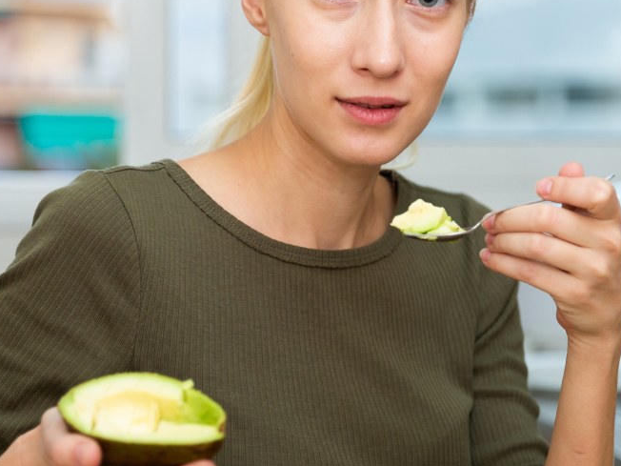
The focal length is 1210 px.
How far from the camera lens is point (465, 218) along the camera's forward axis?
4.91 feet

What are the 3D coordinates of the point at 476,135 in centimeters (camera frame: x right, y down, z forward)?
(37, -21, 266)

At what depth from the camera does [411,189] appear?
149cm

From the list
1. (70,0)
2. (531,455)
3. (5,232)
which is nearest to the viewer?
(531,455)

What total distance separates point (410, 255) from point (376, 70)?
1.13 ft

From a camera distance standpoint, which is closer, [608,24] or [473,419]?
[473,419]

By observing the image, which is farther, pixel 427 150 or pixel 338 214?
pixel 427 150

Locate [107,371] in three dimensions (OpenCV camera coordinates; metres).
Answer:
(-0.19, 0.13, 1.15)

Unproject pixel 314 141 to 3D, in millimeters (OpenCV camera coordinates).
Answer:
(4, -93, 1228)

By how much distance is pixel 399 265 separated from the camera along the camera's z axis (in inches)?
54.1

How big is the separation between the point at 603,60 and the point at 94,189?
5.97ft

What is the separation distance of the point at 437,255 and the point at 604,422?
1.07 feet

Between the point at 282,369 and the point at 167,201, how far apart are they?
210mm

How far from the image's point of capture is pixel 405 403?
128cm

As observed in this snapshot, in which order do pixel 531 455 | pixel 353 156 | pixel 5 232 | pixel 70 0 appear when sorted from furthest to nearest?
pixel 70 0, pixel 5 232, pixel 531 455, pixel 353 156

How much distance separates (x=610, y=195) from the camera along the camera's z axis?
3.22ft

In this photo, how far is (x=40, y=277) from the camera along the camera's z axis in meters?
1.12

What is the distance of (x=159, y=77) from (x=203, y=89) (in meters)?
0.12

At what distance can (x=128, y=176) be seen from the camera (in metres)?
1.25

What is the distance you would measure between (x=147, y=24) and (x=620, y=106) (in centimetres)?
109

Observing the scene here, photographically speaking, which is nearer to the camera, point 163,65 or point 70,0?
point 163,65

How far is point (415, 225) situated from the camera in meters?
1.12

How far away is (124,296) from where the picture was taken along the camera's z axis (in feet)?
3.85
